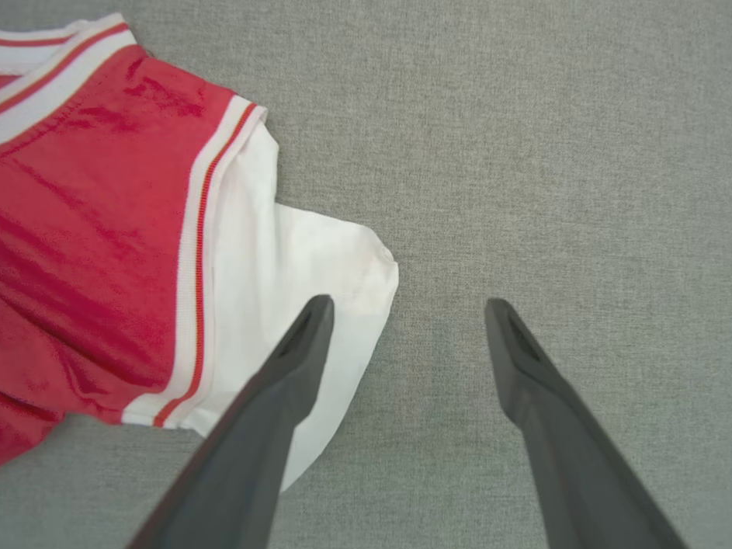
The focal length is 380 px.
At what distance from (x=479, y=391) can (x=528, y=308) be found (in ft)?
0.15

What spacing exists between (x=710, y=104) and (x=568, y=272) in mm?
134

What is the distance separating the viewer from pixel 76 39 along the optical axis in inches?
6.88

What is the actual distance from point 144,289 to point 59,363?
44 millimetres

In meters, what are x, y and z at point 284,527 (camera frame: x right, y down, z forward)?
(-0.037, 0.116, 0.176)

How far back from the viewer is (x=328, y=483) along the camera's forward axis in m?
0.18

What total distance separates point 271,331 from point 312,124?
96 mm

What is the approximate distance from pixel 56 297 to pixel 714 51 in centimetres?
36.6

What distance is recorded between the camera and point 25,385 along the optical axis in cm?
16.0

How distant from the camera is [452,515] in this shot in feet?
0.58

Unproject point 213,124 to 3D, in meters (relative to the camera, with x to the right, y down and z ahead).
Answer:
(-0.068, -0.067, 0.173)

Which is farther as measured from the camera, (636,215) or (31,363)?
(636,215)

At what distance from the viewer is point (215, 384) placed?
16.9 cm

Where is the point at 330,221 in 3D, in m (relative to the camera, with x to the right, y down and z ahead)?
(-0.016, -0.024, 0.176)

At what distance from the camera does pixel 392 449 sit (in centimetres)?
17.7

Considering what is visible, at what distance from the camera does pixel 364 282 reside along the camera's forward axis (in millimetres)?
173

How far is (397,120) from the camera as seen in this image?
181 mm

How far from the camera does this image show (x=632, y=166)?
0.19m

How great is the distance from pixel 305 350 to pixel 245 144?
0.389 ft
